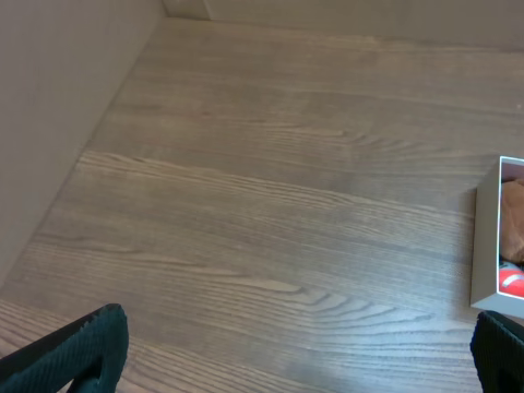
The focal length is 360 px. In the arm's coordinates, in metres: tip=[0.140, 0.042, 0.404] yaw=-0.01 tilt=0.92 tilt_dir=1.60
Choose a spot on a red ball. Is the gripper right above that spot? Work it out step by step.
Red ball: pixel (513, 283)
Spot straight below the gripper: (317, 363)
Error right in the image ≈ 0.246 m
Error up in the image ≈ 0.089 m
Image right, in the arm's axes = (cos(yaw), sin(yaw)) = (cos(-0.01), sin(-0.01)) = (1.000, -0.010)
Image up, in the arm's axes = (-sin(yaw), cos(yaw)) = (0.010, 1.000)
Move = error right × image right + error up × image up = 0.246 × (1.000, -0.010) + 0.089 × (0.010, 1.000) = (0.247, 0.087) m
Goal = tip + move = (0.140, 0.042) + (0.247, 0.087) = (0.387, 0.129) m
Distance to move = √(0.247² + 0.087²) = 0.262 m
Lined up (within 0.02 m)? 0.262 ≥ 0.02, so no
